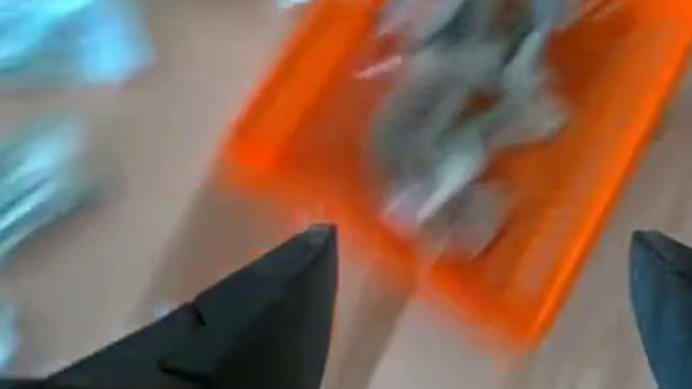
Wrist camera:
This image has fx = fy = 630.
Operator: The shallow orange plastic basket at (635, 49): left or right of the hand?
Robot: right
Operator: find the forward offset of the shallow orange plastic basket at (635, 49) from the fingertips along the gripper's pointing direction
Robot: approximately 6.0 inches
